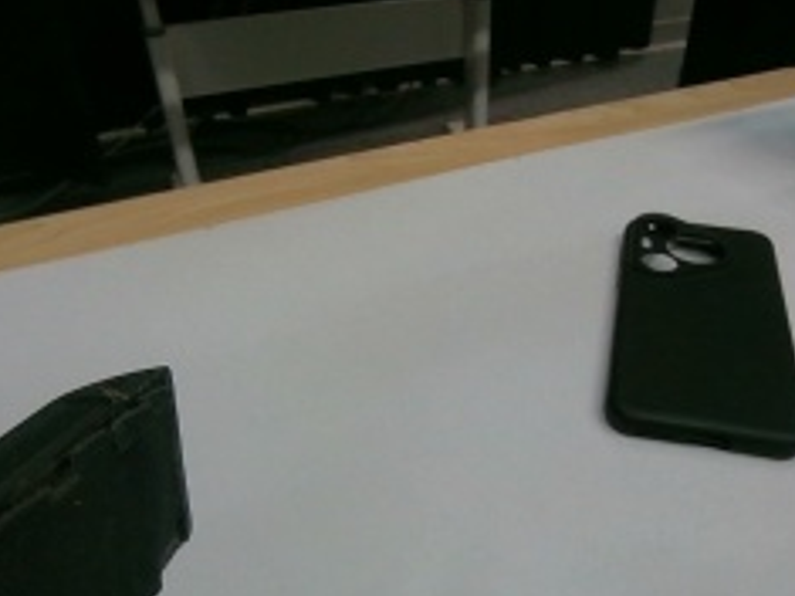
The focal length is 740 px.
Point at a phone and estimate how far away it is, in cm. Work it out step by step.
Pixel: (701, 380)
Opposite edges: (616, 325), (794, 343)
Apparent size = √((794 - 616)² + (343 - 325)²) = 179 px
True size ≈ 7.6 cm
Depth = focal length × true size / apparent size = 740 × 7.6 / 179 = 31.4 cm
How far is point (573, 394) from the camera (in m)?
0.300
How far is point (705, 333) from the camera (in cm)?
31.9
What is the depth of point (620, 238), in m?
0.399
